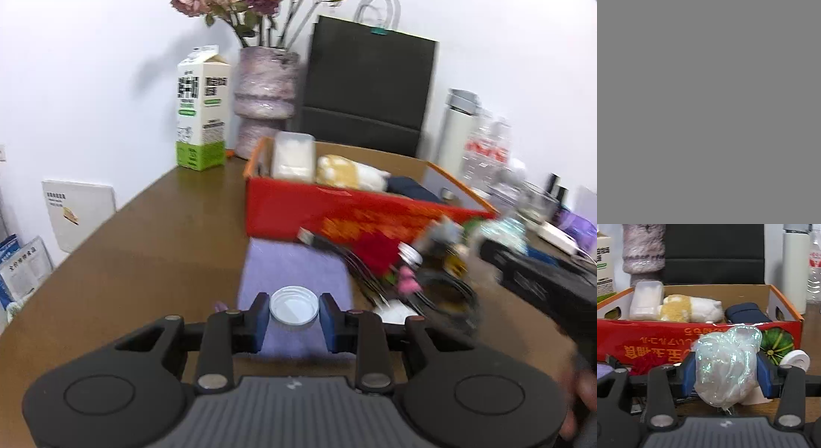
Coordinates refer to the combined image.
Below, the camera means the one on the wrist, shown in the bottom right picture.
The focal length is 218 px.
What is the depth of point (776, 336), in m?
0.256
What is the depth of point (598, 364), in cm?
26.6
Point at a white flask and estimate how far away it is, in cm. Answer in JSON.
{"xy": [795, 258], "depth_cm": 45.2}
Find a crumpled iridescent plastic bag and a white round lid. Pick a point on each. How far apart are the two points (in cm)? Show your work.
Crumpled iridescent plastic bag: pixel (726, 366), depth ≈ 12.8 cm
White round lid: pixel (797, 358), depth ≈ 24.1 cm
Gap across the image ≈ 8.7 cm
Depth gap = 24.1 - 12.8 = 11.3 cm
Total distance = √(gap across the image² + depth gap²) = √(8.7² + 11.3²) = 14.3 cm
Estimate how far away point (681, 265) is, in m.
0.527
